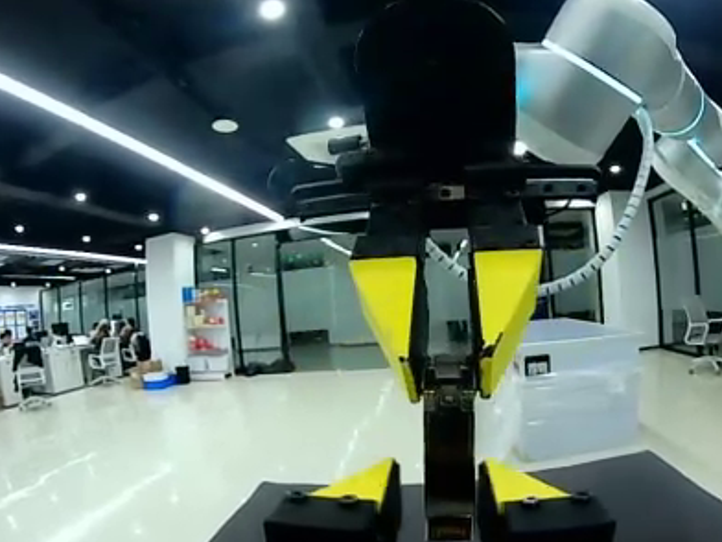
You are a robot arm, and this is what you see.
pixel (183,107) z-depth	2.82 meters.
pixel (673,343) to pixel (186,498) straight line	5.78 meters.
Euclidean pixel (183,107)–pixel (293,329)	3.72 meters.
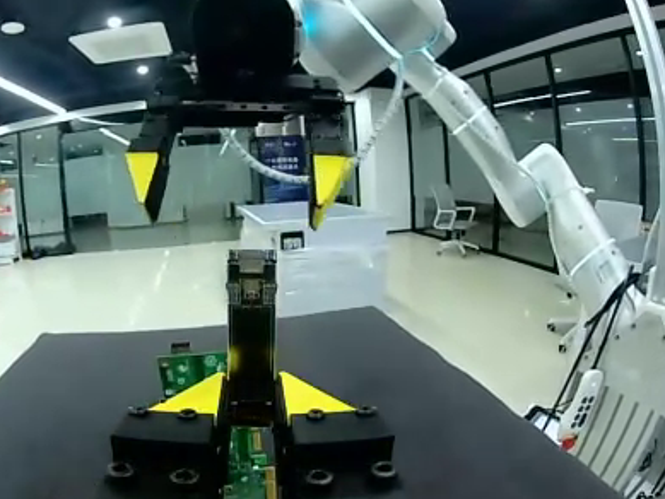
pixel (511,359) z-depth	1.97 meters.
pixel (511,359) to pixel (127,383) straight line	2.16 meters.
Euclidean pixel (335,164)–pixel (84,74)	4.83 meters.
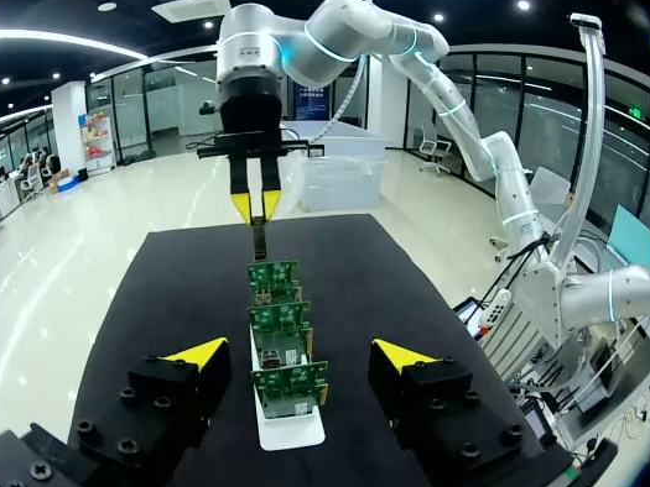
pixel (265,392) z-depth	0.21 meters.
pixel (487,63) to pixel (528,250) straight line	4.23 meters.
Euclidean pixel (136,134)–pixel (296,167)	4.40 meters.
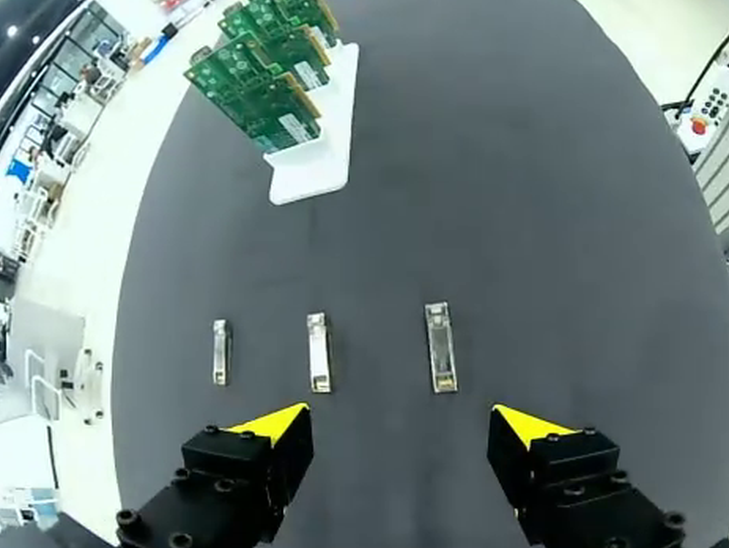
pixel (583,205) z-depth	0.20 meters.
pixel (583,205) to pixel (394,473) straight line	0.23 meters.
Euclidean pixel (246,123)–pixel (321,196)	0.09 meters.
